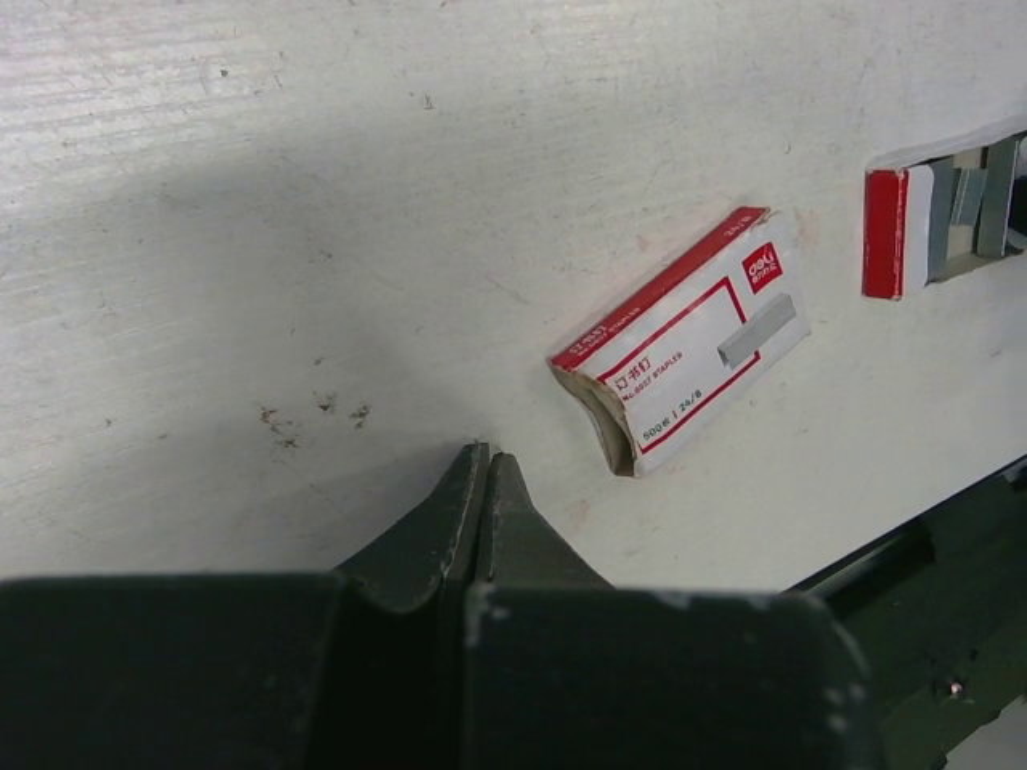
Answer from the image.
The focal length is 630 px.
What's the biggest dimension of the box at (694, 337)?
Roughly 0.065 metres.

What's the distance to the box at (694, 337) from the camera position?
Its depth is about 0.155 metres.

